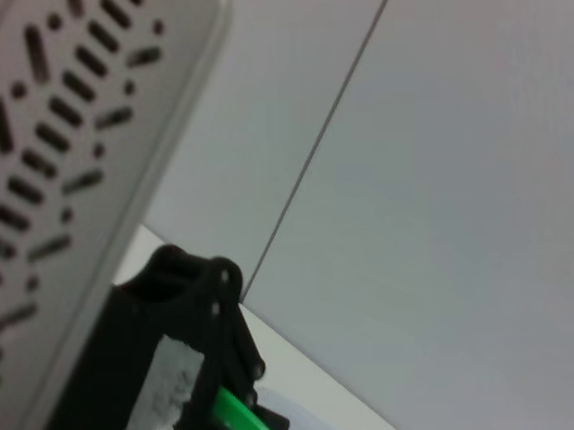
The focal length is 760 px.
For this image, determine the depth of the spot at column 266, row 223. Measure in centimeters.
roughly 57.9 cm

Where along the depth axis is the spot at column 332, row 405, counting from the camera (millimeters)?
roughly 493 mm

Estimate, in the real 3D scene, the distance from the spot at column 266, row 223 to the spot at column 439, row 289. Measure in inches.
roughly 5.7 in

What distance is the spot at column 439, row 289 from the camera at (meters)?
roughly 0.501 m

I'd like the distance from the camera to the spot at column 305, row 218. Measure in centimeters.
roughly 56.7 cm

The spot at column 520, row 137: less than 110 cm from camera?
yep

